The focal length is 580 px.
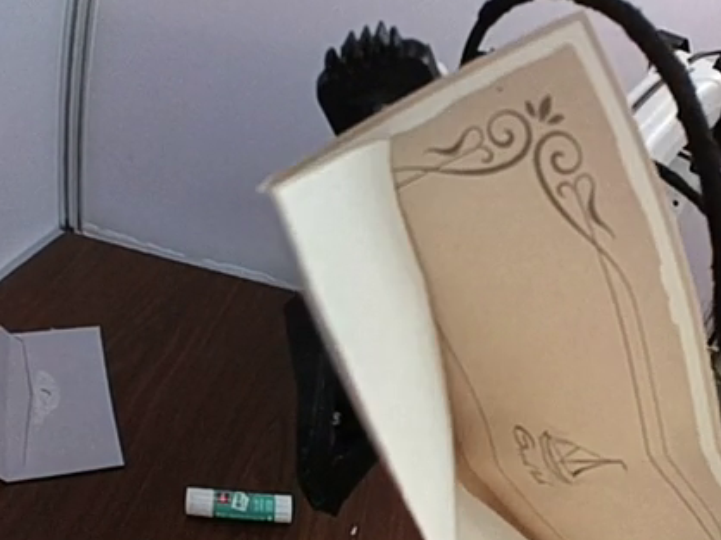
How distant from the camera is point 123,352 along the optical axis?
0.616m

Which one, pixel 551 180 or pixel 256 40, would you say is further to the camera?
pixel 256 40

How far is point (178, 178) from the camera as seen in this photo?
2.695ft

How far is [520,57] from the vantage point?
0.276 ft

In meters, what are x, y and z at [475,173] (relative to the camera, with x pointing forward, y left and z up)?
(0.095, -0.019, 0.016)

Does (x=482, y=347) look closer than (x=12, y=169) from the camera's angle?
Yes

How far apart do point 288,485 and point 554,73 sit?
48.5cm

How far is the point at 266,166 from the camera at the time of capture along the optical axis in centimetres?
78.9

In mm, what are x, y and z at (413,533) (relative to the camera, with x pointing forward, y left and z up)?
(472, -41, -231)

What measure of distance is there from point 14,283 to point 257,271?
0.349 m

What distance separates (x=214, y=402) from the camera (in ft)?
1.889

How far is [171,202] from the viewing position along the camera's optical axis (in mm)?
839

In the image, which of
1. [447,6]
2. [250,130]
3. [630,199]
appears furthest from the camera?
[250,130]

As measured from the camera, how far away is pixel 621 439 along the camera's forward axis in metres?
0.109

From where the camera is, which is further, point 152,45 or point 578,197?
point 152,45

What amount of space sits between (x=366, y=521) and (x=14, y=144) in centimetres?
65.0

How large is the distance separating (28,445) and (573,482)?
0.511 metres

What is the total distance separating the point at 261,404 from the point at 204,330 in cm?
14.1

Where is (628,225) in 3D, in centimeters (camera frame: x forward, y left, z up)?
(8.9, -4.4, 0.8)

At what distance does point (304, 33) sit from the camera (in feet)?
2.307

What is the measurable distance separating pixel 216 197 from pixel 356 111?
2.217 feet

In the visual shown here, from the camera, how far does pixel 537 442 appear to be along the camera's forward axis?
0.119 metres

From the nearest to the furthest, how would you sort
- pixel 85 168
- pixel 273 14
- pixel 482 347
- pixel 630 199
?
pixel 630 199 → pixel 482 347 → pixel 273 14 → pixel 85 168
